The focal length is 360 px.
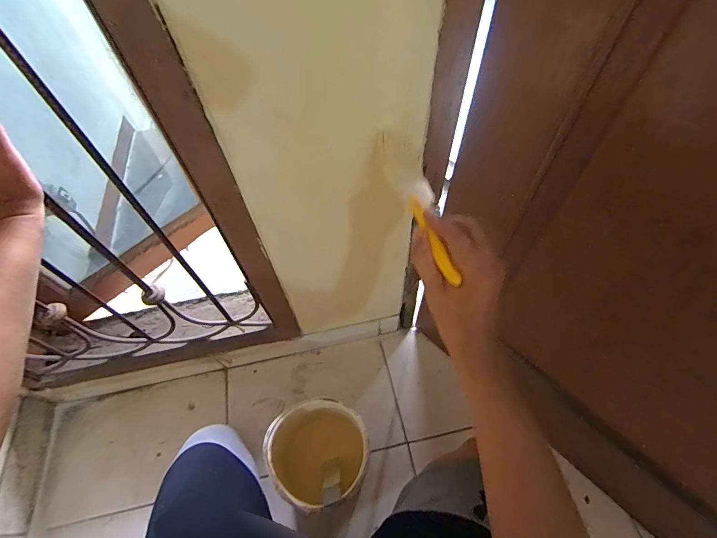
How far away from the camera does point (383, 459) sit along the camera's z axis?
793mm

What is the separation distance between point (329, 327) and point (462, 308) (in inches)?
20.93

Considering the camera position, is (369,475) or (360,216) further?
(369,475)

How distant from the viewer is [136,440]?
831mm

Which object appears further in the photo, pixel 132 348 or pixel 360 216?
pixel 132 348

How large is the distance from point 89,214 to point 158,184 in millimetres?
320

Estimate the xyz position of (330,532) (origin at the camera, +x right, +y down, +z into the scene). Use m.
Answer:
(-0.057, 0.529, 0.730)

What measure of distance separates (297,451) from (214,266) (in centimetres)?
55.7

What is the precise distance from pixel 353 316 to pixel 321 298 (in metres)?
0.130

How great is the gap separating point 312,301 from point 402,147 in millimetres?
383

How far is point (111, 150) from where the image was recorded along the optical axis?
131.5cm

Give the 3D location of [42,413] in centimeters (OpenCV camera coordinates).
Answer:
(-72.7, 33.2, 83.6)

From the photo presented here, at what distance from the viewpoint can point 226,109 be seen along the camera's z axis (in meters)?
0.358

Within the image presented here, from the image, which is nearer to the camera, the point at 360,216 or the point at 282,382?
the point at 360,216

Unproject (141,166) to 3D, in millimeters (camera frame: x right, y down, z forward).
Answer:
(-802, -378, 1346)

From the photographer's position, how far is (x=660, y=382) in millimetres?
661

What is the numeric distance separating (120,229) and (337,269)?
1002 mm

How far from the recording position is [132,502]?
77.0 cm

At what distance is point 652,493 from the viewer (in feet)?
2.071

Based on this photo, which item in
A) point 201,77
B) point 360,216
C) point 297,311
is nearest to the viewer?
point 201,77

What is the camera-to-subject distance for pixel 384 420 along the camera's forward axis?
0.832 meters

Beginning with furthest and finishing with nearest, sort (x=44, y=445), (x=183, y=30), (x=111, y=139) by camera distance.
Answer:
(x=111, y=139) → (x=44, y=445) → (x=183, y=30)

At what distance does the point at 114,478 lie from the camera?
788mm
